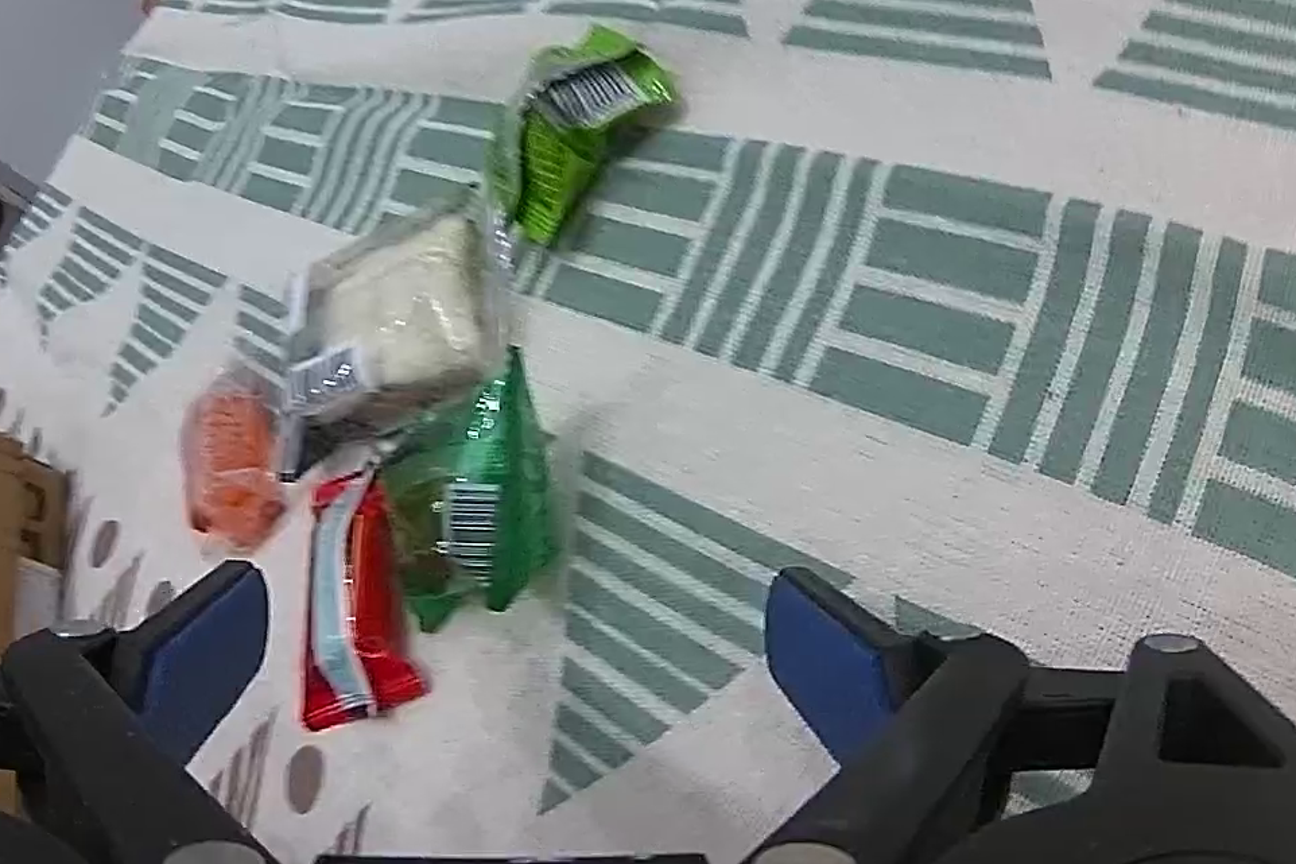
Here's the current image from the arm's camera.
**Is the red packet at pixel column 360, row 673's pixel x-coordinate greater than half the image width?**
no

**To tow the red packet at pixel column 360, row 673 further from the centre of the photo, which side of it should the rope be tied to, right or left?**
left

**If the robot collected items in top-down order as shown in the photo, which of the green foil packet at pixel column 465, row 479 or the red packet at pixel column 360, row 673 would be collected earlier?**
the green foil packet

